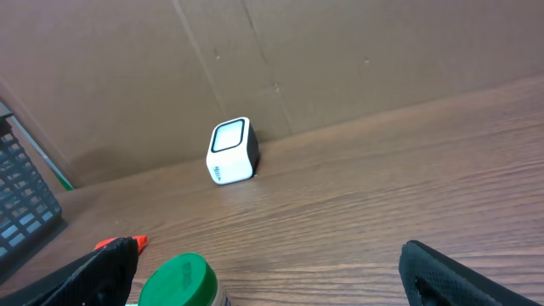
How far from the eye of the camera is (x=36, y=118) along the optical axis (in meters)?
0.85

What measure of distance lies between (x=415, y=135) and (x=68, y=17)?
0.79 meters

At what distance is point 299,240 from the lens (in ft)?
1.15

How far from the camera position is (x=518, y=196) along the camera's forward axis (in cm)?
28.8

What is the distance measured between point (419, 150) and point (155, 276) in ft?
1.28

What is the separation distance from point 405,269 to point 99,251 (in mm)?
96

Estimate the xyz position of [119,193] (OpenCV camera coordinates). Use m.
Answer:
(-0.403, 0.112, 0.735)

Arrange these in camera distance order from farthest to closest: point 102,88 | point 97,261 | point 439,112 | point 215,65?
point 102,88 → point 215,65 → point 439,112 → point 97,261

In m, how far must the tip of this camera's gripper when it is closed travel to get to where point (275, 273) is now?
0.25

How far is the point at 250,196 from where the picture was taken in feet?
1.58

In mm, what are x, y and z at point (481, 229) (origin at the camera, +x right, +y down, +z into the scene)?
(211, 77, 271)

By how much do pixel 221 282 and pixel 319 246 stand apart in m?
0.12

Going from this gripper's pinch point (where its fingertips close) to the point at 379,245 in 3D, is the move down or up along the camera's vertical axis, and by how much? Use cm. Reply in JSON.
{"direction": "down", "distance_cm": 6.7}

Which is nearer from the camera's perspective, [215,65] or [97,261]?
[97,261]

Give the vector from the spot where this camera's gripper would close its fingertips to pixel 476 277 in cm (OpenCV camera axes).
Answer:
(5.0, -0.4, -2.9)

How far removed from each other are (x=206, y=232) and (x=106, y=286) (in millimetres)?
373

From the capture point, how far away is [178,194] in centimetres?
59.5

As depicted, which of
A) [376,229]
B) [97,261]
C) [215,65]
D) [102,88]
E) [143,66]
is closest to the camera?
[97,261]

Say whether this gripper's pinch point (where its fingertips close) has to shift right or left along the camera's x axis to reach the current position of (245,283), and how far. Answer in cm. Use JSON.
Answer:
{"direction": "left", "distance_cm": 2.8}

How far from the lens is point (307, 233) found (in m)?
0.36

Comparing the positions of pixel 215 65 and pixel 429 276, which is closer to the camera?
pixel 429 276

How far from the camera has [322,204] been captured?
394 mm

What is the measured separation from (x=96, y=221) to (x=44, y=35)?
1.587 feet

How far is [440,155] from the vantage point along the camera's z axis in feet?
1.29

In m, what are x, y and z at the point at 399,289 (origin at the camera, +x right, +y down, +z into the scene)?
(0.119, 0.126, 0.251)

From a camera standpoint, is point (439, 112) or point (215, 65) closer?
point (439, 112)

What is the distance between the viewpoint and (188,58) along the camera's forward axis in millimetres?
619
